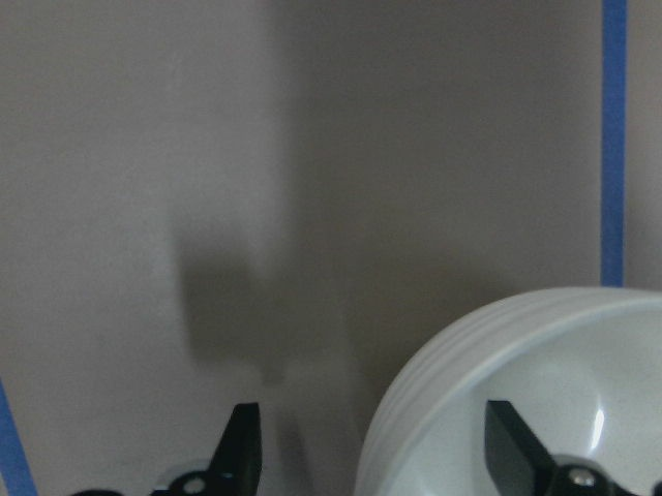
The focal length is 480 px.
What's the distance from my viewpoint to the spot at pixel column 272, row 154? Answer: Approx. 167 mm
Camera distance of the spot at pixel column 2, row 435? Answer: Approx. 174 mm
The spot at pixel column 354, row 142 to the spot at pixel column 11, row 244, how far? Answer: Approx. 122 mm
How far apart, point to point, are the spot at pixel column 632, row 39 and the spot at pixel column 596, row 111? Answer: Approx. 28 mm
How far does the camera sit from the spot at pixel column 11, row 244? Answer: Approx. 161 mm
